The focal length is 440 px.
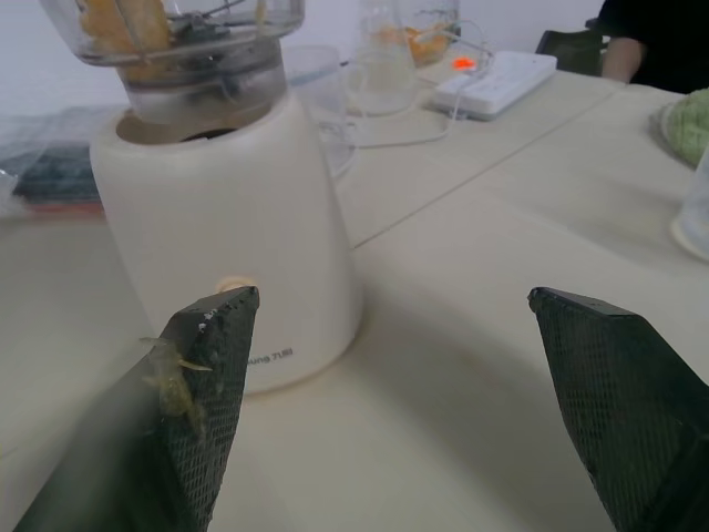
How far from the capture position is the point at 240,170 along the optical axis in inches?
7.35

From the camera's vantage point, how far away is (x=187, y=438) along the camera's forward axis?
0.203 ft

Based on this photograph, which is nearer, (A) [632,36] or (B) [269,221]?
(B) [269,221]

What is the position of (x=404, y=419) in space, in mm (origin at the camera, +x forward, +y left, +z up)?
(240, -27, -84)

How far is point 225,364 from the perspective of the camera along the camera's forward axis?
0.078m

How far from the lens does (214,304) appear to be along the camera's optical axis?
83 mm

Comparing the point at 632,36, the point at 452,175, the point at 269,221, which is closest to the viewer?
the point at 269,221

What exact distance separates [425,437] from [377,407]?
3.2 cm

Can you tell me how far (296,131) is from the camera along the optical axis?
200mm

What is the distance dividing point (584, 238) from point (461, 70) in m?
0.409

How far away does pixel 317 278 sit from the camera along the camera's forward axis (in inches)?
9.29

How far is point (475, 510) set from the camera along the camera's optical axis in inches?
7.75

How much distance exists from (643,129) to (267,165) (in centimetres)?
48.4

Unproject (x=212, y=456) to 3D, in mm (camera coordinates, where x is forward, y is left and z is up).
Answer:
(70, 23, -31)

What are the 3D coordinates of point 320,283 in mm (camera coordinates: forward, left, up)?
(239, 19, -9)

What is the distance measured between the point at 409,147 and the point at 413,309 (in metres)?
0.256

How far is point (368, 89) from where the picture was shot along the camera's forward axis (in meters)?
0.579

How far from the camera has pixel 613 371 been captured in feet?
0.230

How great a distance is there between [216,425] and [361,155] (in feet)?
1.465

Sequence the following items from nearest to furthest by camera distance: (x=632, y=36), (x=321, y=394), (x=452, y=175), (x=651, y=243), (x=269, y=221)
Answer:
1. (x=269, y=221)
2. (x=321, y=394)
3. (x=651, y=243)
4. (x=452, y=175)
5. (x=632, y=36)

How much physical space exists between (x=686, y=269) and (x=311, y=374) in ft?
0.914

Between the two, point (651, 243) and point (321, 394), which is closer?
point (321, 394)
